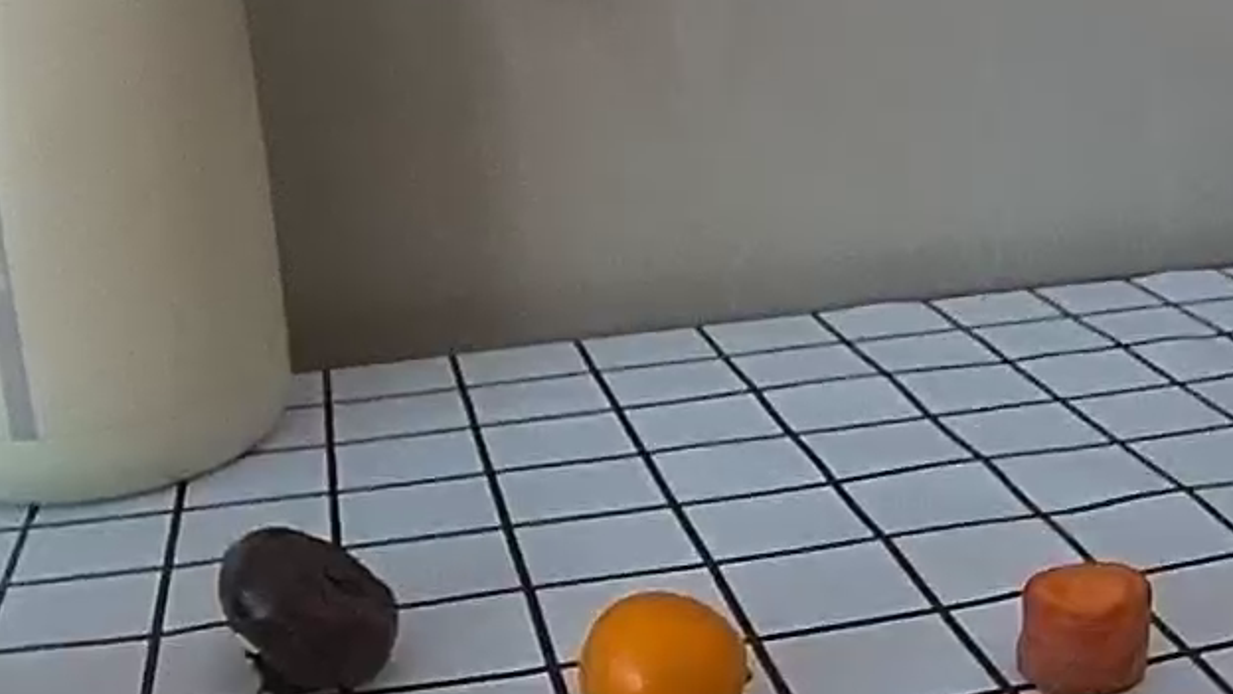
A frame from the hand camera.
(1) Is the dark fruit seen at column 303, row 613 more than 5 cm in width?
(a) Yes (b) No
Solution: b
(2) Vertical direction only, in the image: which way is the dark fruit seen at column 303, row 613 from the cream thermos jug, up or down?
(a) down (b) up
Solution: a
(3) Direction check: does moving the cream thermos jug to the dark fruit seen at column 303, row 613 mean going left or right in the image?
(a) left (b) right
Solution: b
